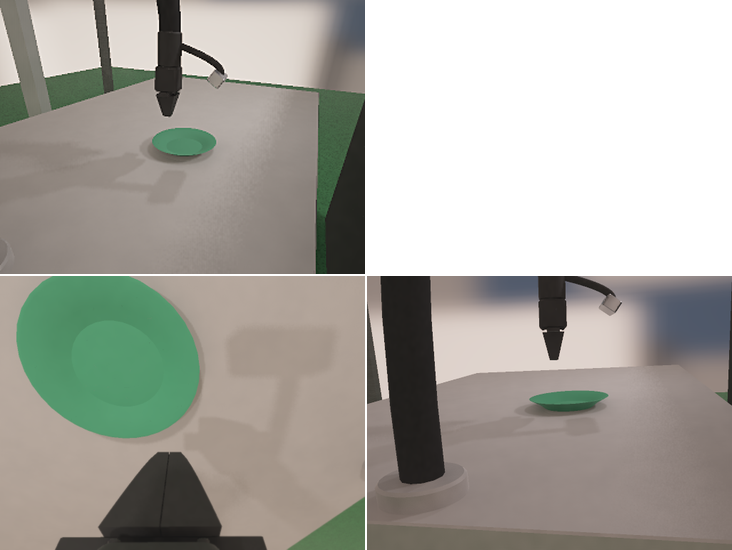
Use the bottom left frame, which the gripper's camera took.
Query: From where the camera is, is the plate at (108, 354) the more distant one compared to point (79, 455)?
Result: no
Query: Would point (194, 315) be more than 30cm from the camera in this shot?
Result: no
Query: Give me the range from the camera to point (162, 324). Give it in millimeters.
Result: approximately 158mm
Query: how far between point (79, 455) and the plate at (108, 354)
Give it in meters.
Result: approximately 0.174m
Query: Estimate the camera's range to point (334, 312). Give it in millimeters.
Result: approximately 170mm
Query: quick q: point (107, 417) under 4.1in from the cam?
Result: no
